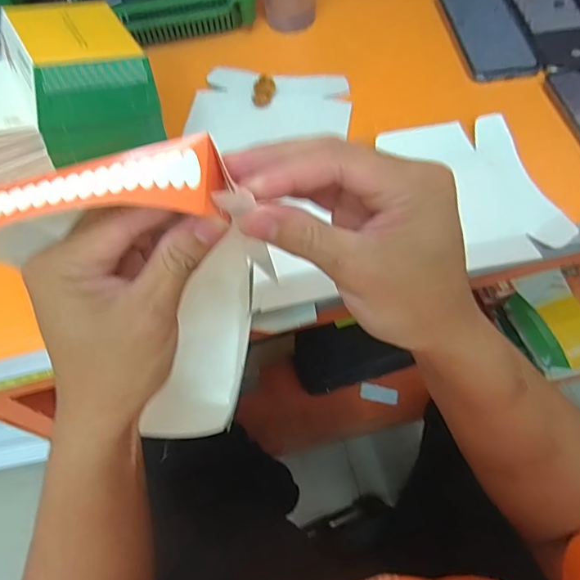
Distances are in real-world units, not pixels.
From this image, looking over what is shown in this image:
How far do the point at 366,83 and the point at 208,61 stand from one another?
197mm

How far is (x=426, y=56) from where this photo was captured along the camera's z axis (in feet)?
1.850

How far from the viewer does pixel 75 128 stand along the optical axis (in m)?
0.404

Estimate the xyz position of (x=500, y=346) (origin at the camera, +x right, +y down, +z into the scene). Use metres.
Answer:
(0.111, 0.030, 0.253)

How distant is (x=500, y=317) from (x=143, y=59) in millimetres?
858

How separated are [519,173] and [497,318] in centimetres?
60.1

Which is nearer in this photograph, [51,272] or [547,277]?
[51,272]

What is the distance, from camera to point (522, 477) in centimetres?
31.1

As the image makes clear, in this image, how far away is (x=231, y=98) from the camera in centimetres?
53.5

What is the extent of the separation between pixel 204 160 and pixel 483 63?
47.0cm

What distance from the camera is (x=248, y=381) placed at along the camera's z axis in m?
0.958

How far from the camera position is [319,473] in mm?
1174

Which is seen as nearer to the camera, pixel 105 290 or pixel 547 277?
pixel 105 290

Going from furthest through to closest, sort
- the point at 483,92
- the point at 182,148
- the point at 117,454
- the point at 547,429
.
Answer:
1. the point at 483,92
2. the point at 547,429
3. the point at 117,454
4. the point at 182,148

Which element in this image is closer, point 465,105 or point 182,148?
point 182,148

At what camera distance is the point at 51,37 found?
38.4cm

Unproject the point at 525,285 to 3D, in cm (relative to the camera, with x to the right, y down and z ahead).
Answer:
(48.0, -0.9, 98.1)

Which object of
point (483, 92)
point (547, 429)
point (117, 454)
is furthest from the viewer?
point (483, 92)

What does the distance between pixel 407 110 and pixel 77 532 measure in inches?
20.78

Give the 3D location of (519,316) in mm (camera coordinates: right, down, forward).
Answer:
(458, 53, 961)

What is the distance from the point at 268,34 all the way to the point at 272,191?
1.597 feet

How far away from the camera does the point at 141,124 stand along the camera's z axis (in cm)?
43.5

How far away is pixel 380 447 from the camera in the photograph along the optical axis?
3.822 feet
